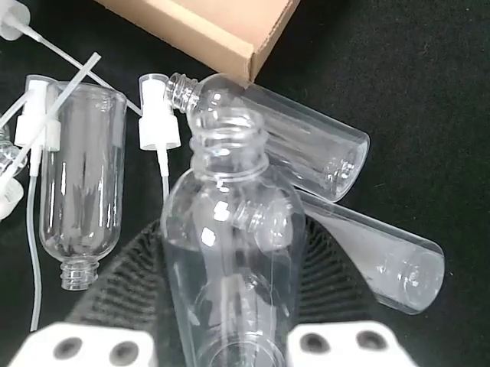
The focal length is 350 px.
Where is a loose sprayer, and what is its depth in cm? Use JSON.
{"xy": [159, 122], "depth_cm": 19.7}
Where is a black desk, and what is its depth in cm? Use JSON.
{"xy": [413, 68], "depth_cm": 20.6}
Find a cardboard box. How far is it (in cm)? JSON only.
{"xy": [206, 23], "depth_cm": 16.1}
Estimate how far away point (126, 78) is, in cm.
21.0
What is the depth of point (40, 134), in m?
0.19
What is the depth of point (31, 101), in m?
0.20
